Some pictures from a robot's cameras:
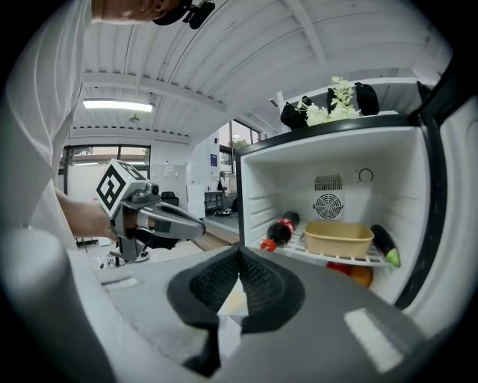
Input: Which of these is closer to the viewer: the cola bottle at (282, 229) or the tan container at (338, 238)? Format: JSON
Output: {"estimate": "tan container"}
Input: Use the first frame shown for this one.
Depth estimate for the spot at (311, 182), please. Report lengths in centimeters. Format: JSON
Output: {"estimate_cm": 34.8}
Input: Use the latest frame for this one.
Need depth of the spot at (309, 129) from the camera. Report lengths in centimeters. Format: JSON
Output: {"estimate_cm": 16.9}
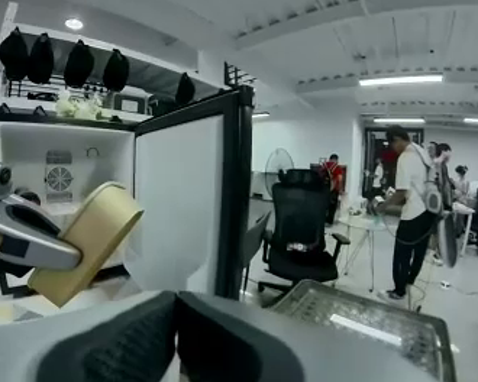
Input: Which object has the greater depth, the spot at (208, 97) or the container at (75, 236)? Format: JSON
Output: {"estimate": "spot at (208, 97)"}
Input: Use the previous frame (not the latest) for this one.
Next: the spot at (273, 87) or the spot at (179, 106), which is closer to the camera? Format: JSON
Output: {"estimate": "spot at (273, 87)"}
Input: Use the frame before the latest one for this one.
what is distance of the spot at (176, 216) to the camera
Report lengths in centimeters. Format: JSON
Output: {"estimate_cm": 16.0}
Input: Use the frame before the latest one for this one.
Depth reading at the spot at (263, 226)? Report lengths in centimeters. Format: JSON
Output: {"estimate_cm": 34.6}
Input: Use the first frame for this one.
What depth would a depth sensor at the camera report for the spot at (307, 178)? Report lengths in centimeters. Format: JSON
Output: {"estimate_cm": 35.7}
